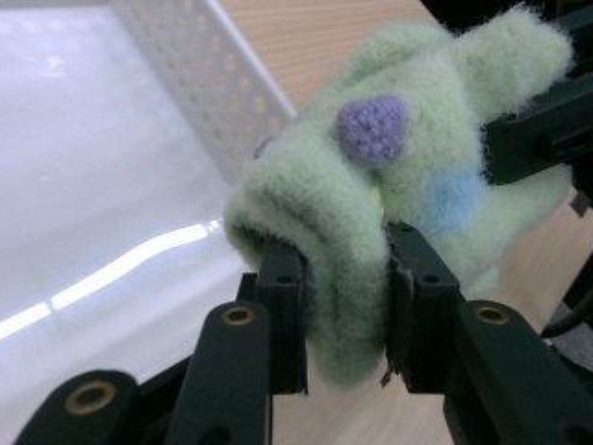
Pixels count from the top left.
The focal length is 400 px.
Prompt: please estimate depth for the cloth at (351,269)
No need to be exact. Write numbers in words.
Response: Eight centimetres.

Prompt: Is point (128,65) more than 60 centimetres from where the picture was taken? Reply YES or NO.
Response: NO.

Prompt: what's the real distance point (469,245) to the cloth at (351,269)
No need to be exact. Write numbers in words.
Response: Three centimetres.

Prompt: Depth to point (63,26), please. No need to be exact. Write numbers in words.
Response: Twenty-seven centimetres.

